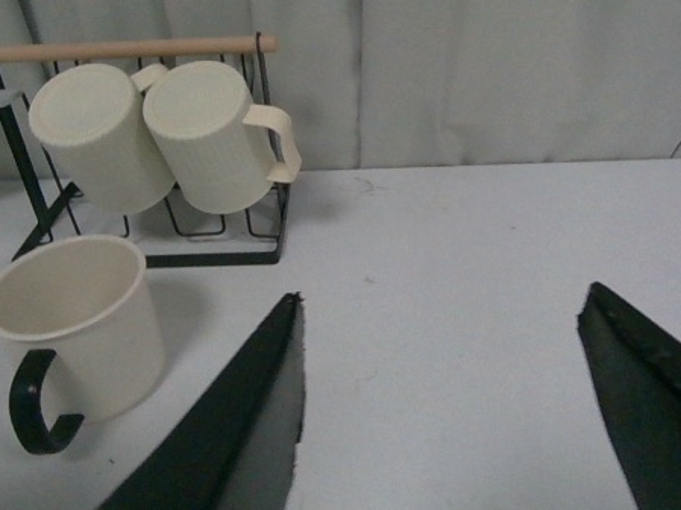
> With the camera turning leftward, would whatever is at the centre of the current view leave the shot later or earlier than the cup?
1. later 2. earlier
2
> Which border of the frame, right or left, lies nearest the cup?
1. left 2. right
1
